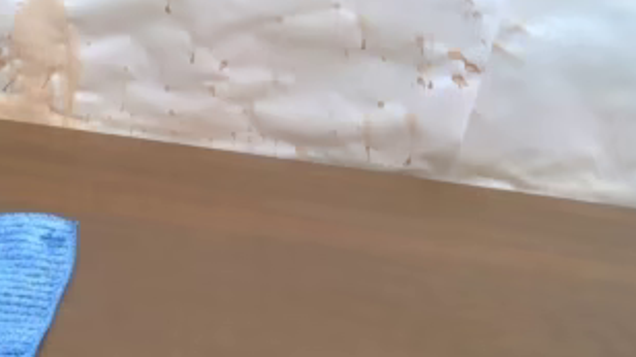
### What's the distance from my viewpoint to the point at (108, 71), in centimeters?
58.9

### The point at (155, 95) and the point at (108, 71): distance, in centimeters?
4.8

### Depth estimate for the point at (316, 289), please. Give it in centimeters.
45.7

